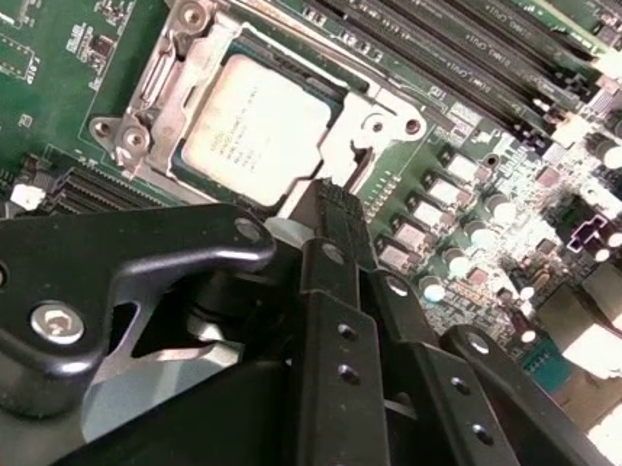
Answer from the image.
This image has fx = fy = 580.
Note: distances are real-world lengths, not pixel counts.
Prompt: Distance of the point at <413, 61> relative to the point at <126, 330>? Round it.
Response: 5 inches

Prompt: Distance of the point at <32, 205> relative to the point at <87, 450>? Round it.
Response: 6 inches

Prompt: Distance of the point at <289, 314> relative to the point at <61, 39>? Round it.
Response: 5 inches

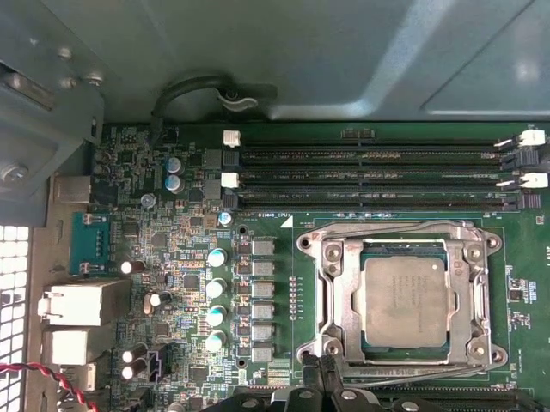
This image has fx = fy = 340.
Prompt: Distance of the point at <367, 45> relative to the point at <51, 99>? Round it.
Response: 4 inches

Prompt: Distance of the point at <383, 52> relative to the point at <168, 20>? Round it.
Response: 3 inches

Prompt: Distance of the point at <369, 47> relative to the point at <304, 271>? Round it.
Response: 4 inches

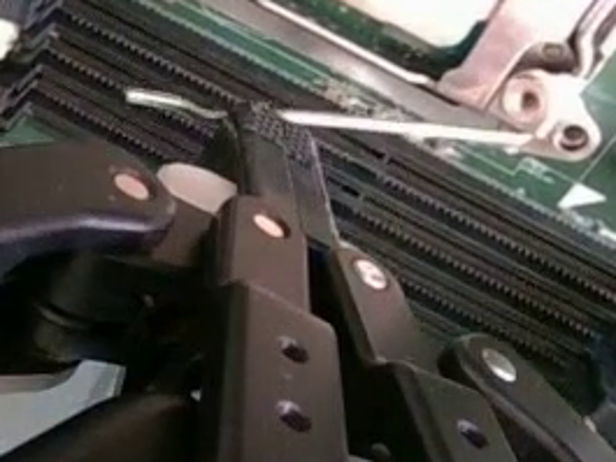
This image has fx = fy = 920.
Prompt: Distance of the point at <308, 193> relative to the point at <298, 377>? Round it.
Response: 2 inches

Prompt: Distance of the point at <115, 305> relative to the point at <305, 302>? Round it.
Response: 1 inch

